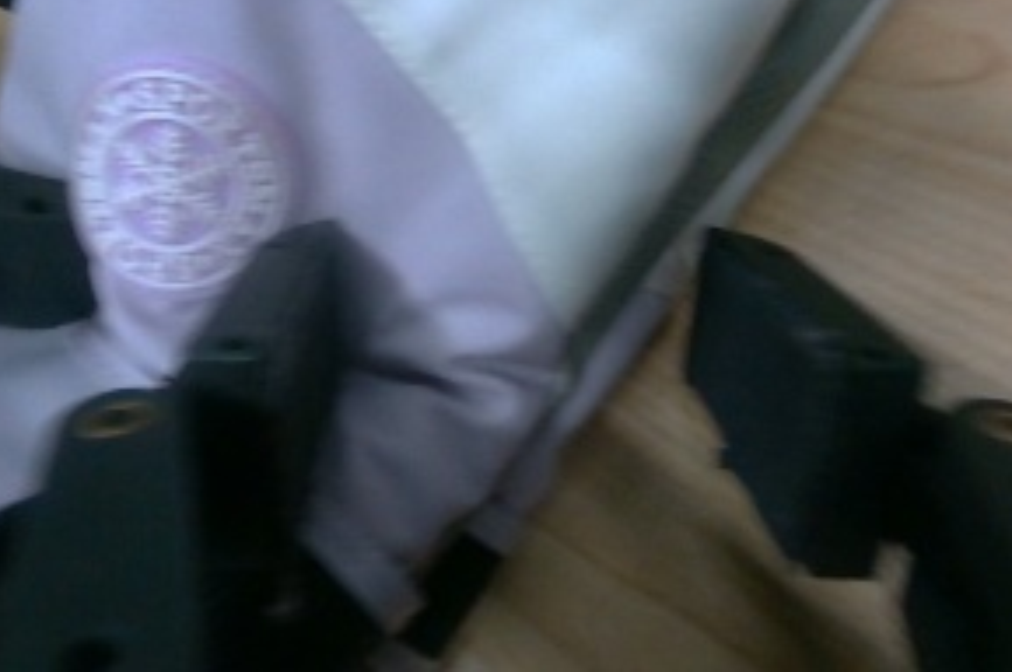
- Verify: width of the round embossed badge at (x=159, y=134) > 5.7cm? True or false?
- False
